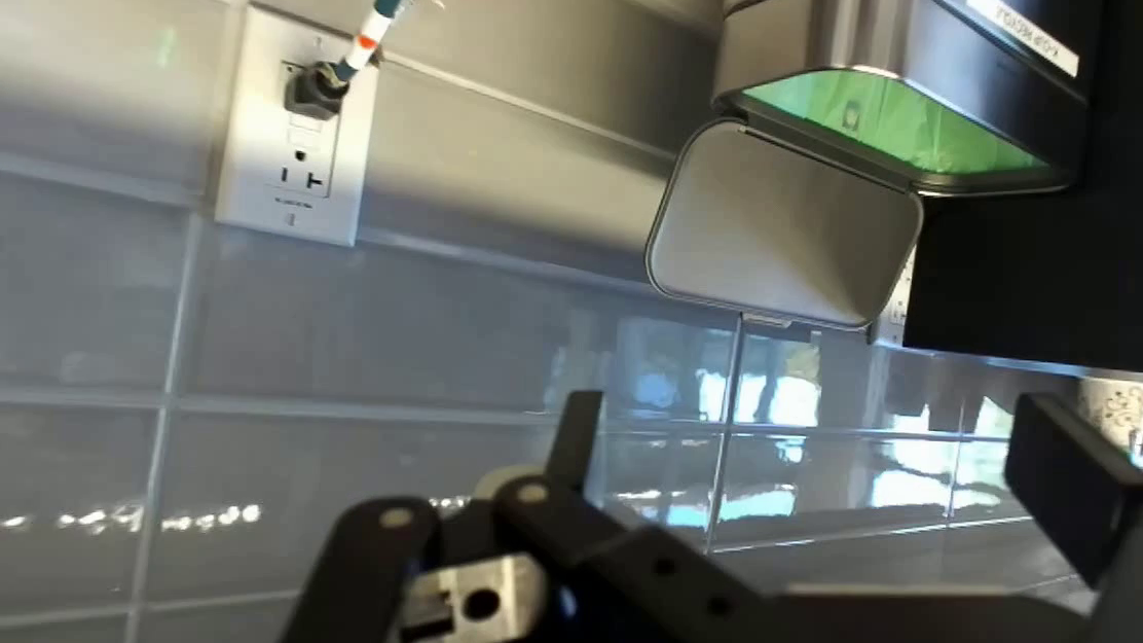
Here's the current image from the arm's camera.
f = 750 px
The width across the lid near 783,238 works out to 4.5 inches.
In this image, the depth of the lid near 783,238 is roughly 19.9 inches.
